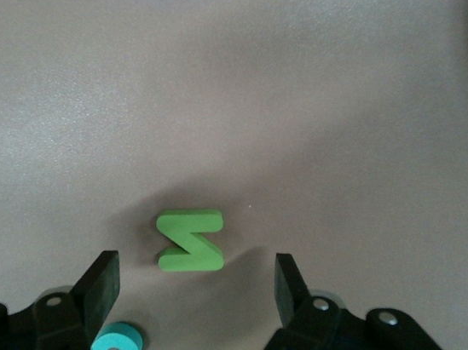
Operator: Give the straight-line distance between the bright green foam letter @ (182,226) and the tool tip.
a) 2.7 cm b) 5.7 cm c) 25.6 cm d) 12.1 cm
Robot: a) 2.7 cm
